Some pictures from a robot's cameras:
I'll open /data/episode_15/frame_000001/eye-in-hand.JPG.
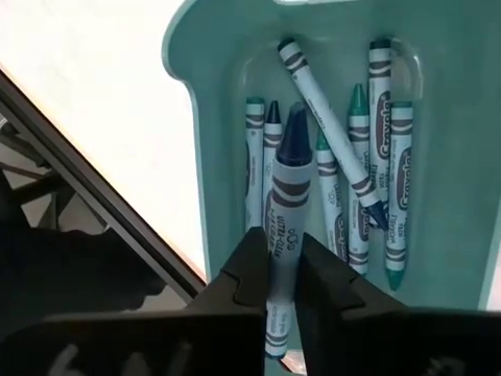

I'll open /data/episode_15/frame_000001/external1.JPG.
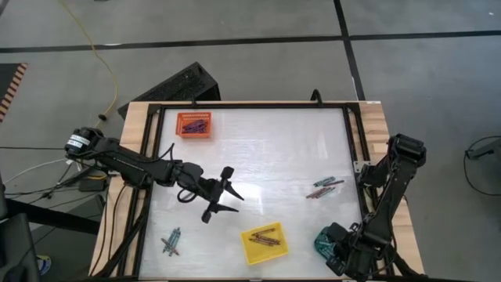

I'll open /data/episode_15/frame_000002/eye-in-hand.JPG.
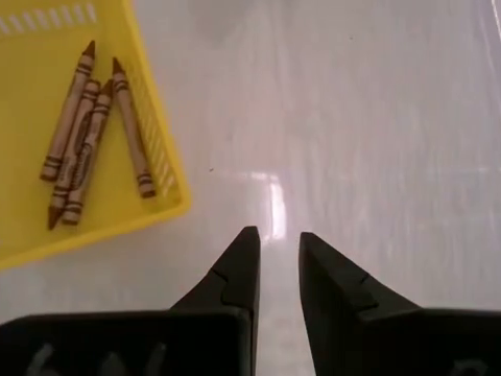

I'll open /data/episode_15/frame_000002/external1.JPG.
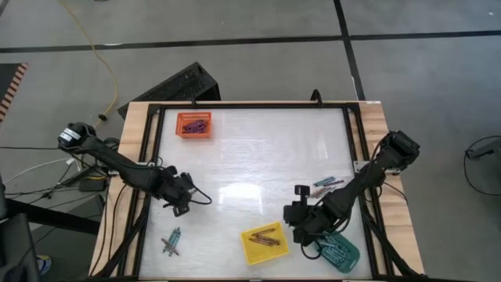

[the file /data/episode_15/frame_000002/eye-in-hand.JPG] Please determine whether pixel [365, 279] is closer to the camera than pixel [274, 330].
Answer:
Yes
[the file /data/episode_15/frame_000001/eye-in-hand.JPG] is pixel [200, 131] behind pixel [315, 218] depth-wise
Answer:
No
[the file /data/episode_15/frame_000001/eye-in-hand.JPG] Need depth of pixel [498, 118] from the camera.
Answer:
Approximately 98 millimetres
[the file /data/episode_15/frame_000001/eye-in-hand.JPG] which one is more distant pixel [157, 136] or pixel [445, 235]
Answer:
Pixel [157, 136]
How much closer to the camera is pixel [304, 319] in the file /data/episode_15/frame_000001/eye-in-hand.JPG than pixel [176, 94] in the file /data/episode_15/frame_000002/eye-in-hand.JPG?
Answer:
141 millimetres
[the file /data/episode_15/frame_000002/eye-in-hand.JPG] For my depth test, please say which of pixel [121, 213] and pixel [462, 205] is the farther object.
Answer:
Pixel [462, 205]
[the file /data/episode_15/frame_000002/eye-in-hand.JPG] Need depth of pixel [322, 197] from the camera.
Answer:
Approximately 234 millimetres
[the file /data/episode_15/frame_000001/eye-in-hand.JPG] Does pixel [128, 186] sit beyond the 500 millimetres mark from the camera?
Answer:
No
